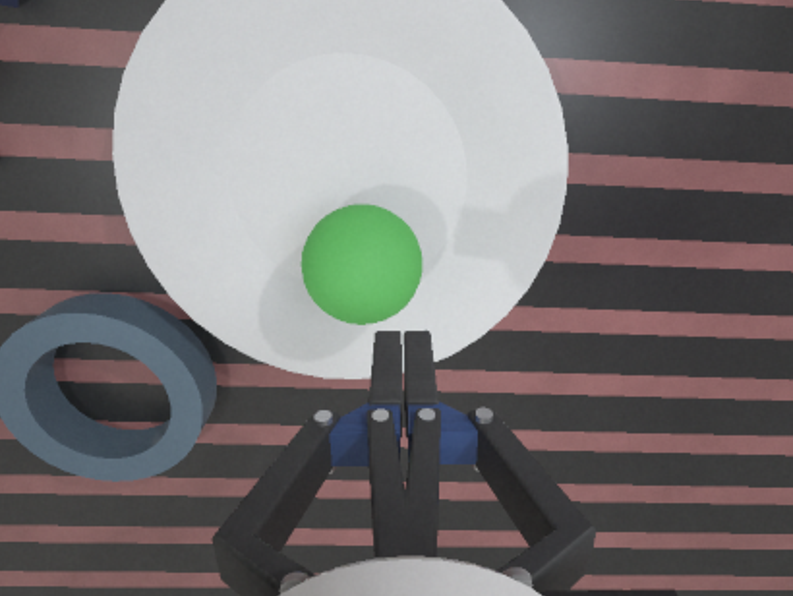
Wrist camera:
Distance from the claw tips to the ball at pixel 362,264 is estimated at 45 millimeters.
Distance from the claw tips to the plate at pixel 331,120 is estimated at 121 millimeters.
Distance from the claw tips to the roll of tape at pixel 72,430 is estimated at 233 millimeters.
